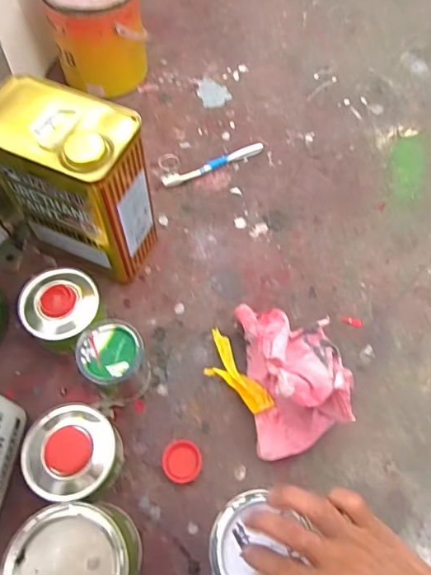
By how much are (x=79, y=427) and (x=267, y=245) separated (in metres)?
0.375

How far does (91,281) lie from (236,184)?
29.9 centimetres

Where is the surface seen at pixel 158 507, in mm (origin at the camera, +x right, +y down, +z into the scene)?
(-68, 262, 580)

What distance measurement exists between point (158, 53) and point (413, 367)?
0.743m

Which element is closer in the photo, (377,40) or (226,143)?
(226,143)

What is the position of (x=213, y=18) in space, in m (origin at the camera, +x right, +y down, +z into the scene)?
(-0.005, -0.576, 0.969)

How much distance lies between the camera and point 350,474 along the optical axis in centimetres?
59.4

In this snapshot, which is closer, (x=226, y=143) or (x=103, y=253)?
(x=103, y=253)

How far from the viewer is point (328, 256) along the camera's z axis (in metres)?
0.719

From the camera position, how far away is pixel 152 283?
0.700 meters

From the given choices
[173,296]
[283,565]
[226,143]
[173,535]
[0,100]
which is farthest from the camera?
[226,143]

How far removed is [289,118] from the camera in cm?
84.5

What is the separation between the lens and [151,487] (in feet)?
1.929

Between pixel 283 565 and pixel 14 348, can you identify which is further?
pixel 14 348

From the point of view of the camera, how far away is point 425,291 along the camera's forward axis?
0.696 m

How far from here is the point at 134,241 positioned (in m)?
0.633

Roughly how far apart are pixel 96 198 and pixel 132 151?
6.6 cm

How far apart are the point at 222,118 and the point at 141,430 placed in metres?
0.554

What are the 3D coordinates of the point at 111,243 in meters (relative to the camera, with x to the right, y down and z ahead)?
(-0.132, -0.057, 0.595)

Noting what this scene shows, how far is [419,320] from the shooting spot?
2.217ft

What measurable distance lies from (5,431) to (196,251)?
352mm

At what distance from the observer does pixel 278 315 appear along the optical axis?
60.3cm

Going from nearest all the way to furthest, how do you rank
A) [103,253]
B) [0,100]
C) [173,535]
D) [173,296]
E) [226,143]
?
[0,100], [173,535], [103,253], [173,296], [226,143]
